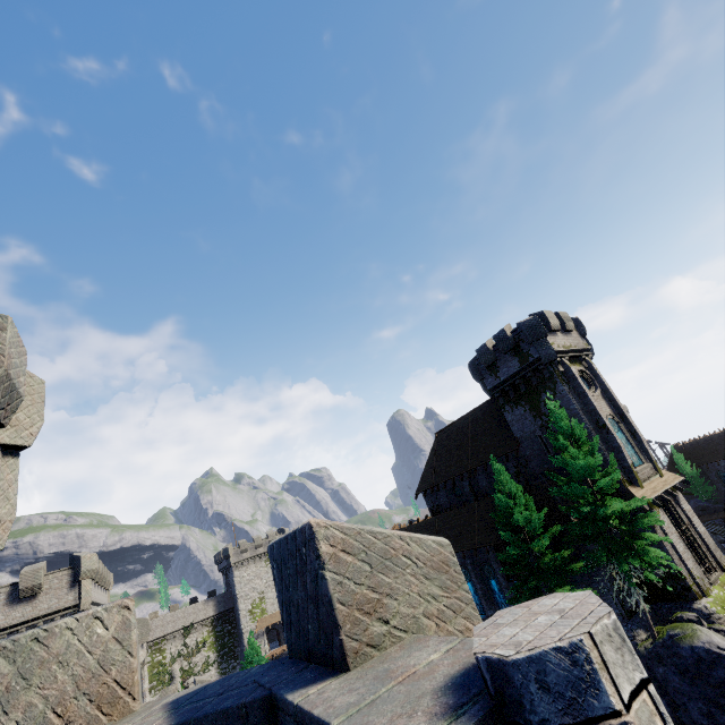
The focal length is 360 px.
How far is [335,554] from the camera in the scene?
8.98ft

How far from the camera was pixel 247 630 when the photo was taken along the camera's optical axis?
191 ft

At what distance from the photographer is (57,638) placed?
140 inches

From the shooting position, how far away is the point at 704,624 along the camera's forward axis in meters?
18.9

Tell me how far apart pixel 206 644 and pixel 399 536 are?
7379cm

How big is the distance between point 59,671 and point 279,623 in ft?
235

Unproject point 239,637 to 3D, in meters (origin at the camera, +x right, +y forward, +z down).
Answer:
(-19.96, 58.88, 44.62)

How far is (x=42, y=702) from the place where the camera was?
3.30m

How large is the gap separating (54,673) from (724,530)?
2599 inches

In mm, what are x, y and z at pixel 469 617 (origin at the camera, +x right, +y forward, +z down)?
(867, 2938, 2070)

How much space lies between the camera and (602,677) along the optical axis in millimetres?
1312

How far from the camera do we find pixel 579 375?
29.1 metres

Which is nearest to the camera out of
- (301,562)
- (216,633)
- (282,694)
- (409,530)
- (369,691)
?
(369,691)

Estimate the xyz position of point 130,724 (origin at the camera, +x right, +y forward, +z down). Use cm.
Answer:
(-202, 316, 316)

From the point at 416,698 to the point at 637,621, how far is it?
29298mm

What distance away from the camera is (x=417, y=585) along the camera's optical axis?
289 cm

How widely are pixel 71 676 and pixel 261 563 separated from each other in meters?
70.2

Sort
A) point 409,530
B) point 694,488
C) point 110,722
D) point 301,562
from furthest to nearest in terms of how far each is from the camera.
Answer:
point 694,488 > point 409,530 > point 110,722 > point 301,562

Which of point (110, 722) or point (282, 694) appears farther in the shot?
point (110, 722)

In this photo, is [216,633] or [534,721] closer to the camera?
[534,721]

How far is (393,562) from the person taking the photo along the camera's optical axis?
2900 millimetres

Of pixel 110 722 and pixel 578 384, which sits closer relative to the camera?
pixel 110 722

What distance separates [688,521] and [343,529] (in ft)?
107
